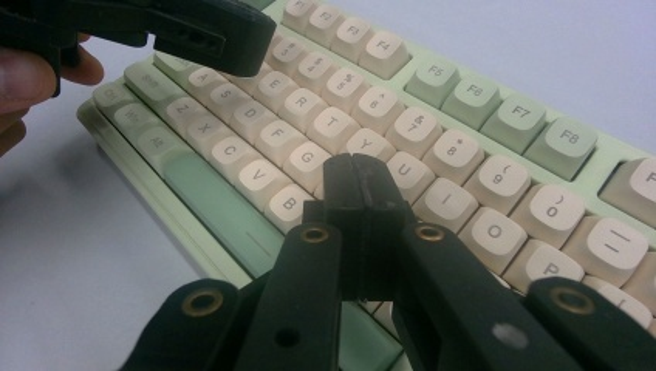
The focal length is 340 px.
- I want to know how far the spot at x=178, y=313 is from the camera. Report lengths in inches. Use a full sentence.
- Looking through the camera, the spot at x=178, y=313 is about 2.0 inches away.
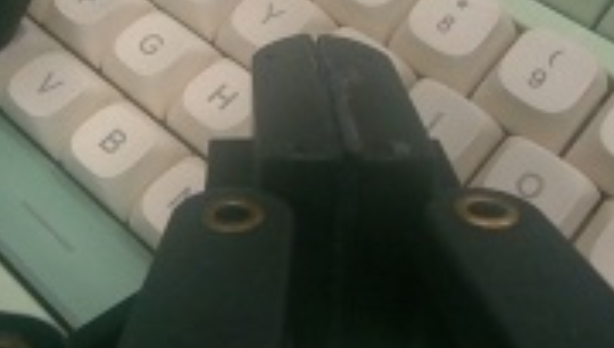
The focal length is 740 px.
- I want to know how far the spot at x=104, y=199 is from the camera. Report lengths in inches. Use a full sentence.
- Looking through the camera, the spot at x=104, y=199 is about 5.1 inches away.
